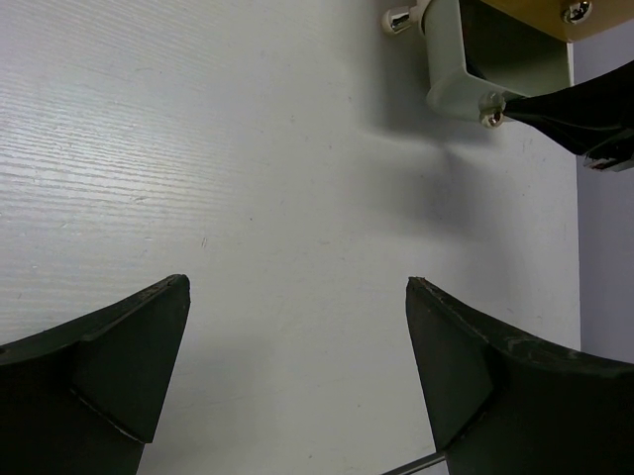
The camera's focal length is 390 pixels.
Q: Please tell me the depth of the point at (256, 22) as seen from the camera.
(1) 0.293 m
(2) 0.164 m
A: 1
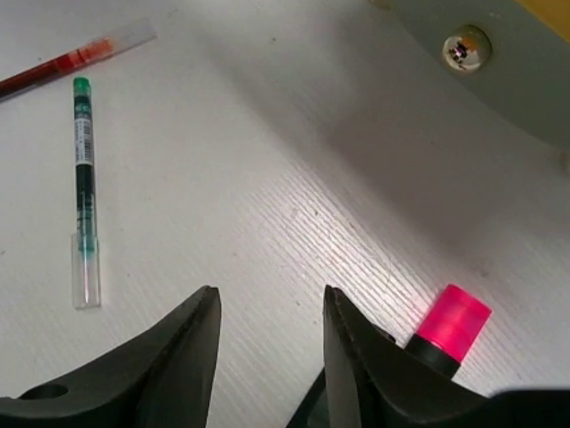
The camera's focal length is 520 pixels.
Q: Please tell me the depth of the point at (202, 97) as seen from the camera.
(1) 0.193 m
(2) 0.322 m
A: 2
